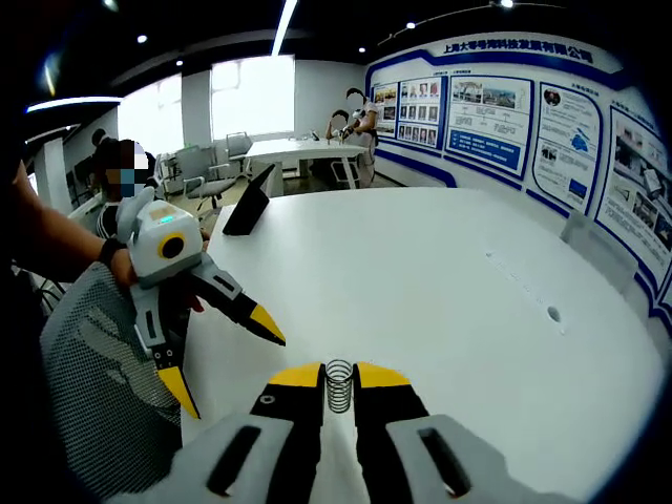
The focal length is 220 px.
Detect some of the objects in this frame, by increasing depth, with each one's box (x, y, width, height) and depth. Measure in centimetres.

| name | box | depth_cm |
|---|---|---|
| black tablet | [223, 164, 52, 71] | 49.6 |
| white desk | [246, 139, 120, 57] | 184.4 |
| gray mesh chair | [175, 146, 60, 72] | 200.0 |
| blue white poster board | [397, 77, 45, 71] | 258.1 |
| blue white poster board | [373, 82, 25, 54] | 314.6 |
| gray mesh chair | [226, 132, 26, 41] | 332.7 |

